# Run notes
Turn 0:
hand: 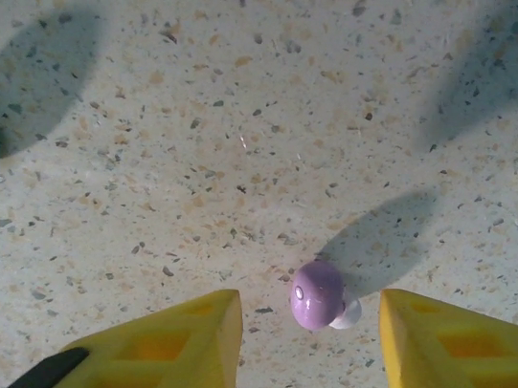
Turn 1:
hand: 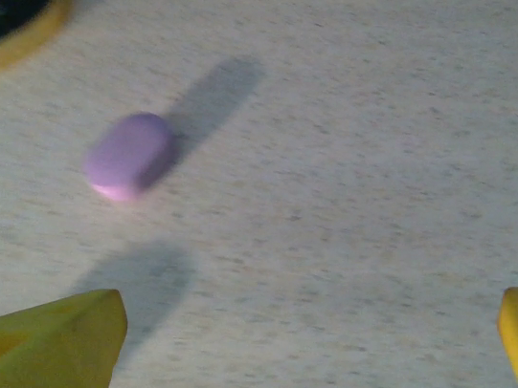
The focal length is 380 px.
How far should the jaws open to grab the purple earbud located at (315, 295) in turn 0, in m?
0.018 meters.
